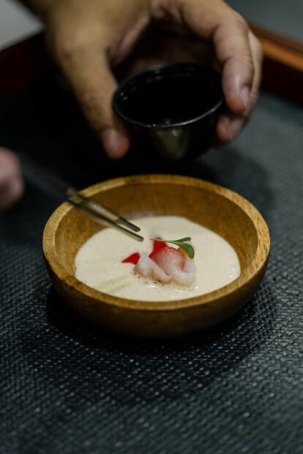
From the camera's viewpoint, the farther of the black ceramic cup and the green leaf garnish near (181, 245) is the black ceramic cup.
The z-distance from the camera to the metal tweezers near (74, 196) is 19 in.
From the metal tweezers near (74, 196) to the white seafood piece near (176, 265) it is 3 in.
